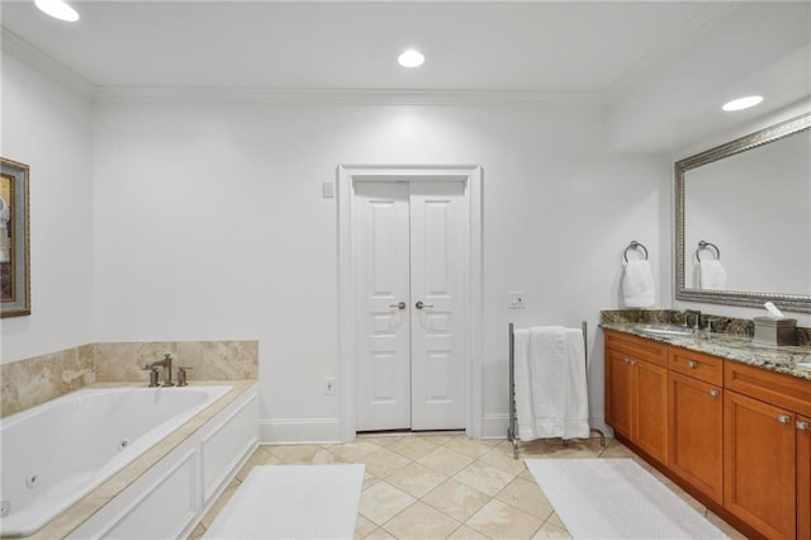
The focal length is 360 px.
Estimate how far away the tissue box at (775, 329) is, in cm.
189.3
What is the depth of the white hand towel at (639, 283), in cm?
263.7
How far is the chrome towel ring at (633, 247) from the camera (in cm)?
275.2
